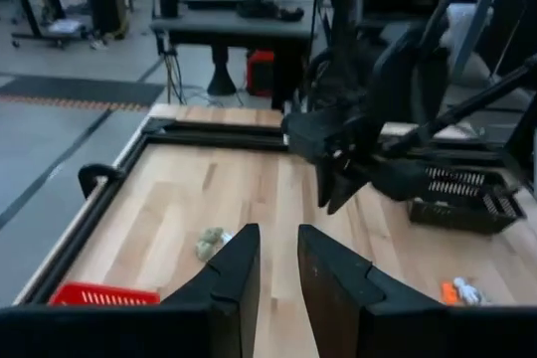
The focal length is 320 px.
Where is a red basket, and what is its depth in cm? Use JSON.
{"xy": [79, 293], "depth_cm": 35.0}
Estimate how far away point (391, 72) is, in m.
0.25
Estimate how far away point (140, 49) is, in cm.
365.0
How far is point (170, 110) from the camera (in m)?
0.76
